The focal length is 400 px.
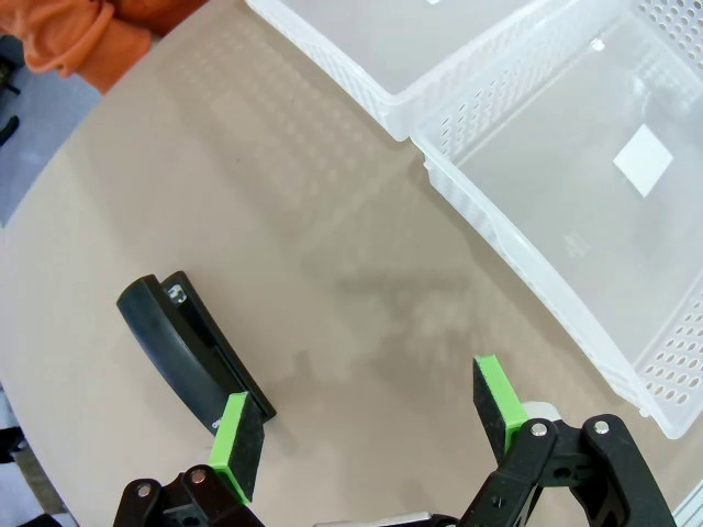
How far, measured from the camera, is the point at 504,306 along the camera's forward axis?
0.235m

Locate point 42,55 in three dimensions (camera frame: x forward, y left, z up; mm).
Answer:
(275, 319, 221)

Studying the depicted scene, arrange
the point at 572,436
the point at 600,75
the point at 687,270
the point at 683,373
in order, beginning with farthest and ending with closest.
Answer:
the point at 600,75 → the point at 687,270 → the point at 683,373 → the point at 572,436

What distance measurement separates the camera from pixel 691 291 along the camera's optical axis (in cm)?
21.1

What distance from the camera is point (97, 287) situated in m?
0.279

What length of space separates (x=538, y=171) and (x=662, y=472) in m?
0.243

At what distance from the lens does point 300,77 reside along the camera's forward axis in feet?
0.893

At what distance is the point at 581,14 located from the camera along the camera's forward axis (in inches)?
7.69

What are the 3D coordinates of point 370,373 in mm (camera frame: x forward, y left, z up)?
(242, -11, -65)

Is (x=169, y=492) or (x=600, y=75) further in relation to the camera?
(x=600, y=75)

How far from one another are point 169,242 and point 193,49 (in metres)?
0.172

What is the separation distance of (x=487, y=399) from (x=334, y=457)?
0.160 meters

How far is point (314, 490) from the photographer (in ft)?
0.780

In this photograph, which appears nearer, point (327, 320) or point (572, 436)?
point (572, 436)

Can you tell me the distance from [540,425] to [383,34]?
27.9 cm

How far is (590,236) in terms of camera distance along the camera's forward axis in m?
0.228

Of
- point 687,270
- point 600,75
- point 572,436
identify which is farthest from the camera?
point 600,75

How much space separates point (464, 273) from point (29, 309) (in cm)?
38.3

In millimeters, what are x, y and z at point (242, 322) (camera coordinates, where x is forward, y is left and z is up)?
(257, 73, -35)

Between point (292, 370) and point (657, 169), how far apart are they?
29.6 cm

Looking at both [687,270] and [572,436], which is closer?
[572,436]

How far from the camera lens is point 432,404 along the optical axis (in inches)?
9.24

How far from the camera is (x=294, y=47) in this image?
10.88 inches
